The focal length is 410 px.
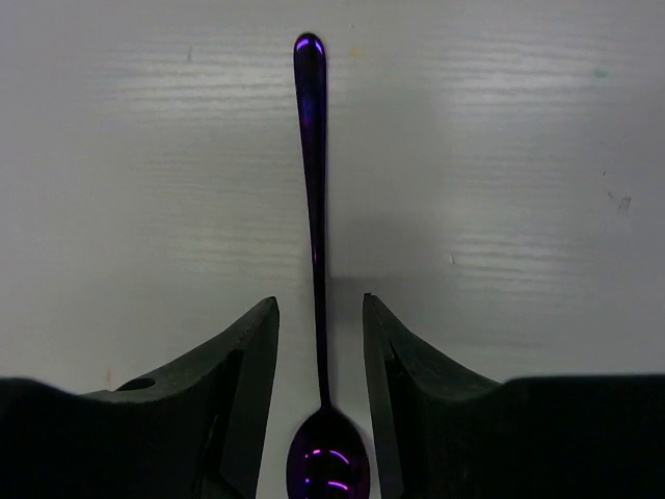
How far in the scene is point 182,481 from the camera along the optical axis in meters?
0.063

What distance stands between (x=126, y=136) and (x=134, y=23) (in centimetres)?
4.2

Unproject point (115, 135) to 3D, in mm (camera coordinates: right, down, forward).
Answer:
(-88, -47, 164)

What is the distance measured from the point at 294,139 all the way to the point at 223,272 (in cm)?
6.4

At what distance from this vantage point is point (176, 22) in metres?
0.148

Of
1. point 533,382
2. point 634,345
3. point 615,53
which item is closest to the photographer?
point 533,382

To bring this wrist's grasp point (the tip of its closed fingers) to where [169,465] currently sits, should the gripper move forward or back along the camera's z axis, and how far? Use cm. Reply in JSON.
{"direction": "back", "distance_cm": 9.1}

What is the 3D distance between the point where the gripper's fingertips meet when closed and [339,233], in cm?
3.1

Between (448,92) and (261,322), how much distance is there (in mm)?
100

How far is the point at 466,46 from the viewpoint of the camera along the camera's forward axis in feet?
0.449

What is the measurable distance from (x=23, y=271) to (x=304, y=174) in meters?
0.145

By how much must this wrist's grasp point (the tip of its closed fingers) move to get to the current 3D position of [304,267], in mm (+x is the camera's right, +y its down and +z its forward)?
(-7, -13, 20)

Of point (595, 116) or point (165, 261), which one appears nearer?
point (595, 116)

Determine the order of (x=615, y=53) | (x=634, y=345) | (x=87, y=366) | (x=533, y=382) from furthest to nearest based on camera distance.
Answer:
(x=87, y=366) > (x=634, y=345) > (x=615, y=53) > (x=533, y=382)

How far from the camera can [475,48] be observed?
0.448 feet

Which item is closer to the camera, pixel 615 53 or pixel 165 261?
pixel 615 53

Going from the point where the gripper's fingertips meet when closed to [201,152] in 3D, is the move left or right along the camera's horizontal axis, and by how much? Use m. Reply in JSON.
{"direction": "left", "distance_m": 0.047}

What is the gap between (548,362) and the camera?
166 mm

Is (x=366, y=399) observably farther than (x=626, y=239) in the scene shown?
Yes

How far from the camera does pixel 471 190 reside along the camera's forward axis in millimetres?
150

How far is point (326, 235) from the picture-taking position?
163 millimetres

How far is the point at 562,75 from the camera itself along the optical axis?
13.5 cm

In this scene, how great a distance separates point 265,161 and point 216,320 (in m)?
0.075

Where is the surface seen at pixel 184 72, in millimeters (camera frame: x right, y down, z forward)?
(-56, -68, 153)

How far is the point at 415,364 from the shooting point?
8.5 cm

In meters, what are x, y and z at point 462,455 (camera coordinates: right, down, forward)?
(0.014, 0.023, 0.046)

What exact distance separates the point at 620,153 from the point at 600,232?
0.092ft
